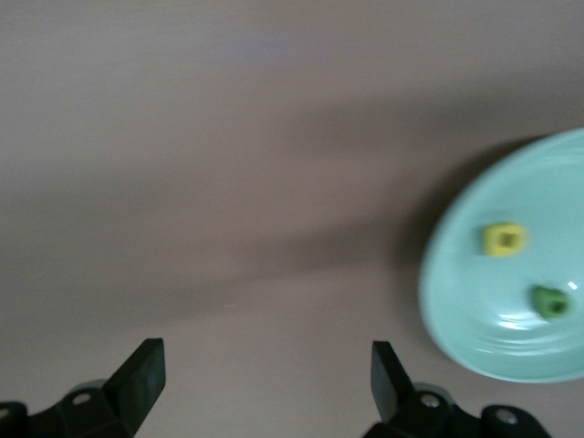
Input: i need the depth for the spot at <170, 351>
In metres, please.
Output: Approximately 0.294 m.
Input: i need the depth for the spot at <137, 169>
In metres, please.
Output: Approximately 0.236 m.
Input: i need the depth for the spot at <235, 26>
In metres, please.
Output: Approximately 0.205 m.
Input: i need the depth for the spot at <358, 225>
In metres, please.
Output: Approximately 0.253 m.
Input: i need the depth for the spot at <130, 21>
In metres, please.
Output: Approximately 0.204 m.
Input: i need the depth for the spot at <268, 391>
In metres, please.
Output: Approximately 0.311 m.
